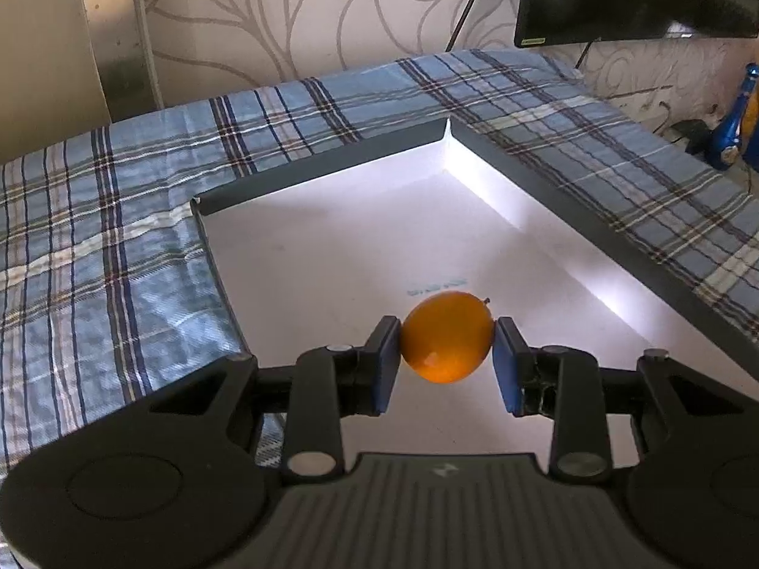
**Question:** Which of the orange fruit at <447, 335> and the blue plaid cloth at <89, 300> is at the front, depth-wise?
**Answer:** the orange fruit

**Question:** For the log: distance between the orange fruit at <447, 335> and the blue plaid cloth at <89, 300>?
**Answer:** about 0.222 m

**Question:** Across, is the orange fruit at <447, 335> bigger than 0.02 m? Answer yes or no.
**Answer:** yes

